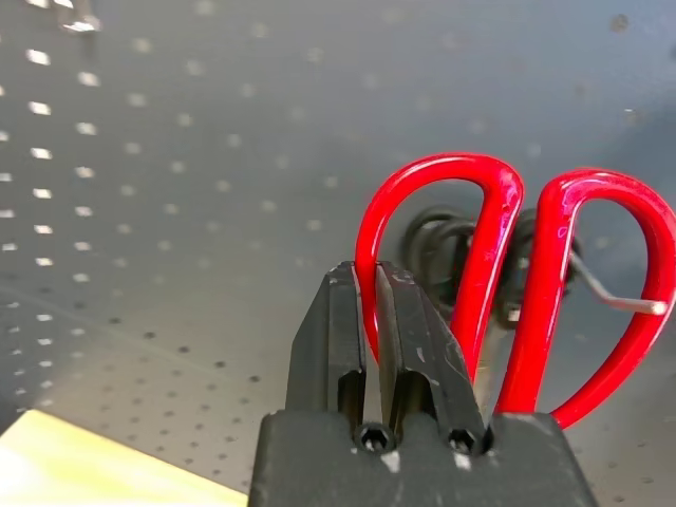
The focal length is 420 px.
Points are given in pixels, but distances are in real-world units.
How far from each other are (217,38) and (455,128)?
10.4 centimetres

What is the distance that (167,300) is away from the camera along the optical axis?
245 millimetres

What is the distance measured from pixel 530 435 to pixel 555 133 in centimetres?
14.1

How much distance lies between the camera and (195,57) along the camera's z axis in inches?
6.85

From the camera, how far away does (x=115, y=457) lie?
12.79 inches

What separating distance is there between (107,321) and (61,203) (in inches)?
3.19

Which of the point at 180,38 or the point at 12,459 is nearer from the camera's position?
the point at 180,38

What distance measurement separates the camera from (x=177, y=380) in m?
0.28

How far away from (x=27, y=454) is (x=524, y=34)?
411 mm

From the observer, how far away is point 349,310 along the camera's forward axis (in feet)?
0.32

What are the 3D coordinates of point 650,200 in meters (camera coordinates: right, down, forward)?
(0.074, -0.012, 0.096)

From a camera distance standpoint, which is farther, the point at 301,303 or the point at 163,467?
the point at 163,467

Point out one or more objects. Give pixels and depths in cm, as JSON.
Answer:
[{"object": "pegboard", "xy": [211, 158], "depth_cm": 19.5}]

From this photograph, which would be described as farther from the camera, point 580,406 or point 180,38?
point 180,38

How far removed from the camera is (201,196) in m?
0.21

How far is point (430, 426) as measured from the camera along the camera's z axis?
0.203 feet

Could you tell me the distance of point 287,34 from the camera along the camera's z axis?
16.4 cm

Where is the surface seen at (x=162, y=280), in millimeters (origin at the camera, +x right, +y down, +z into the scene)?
(-100, 17, 238)
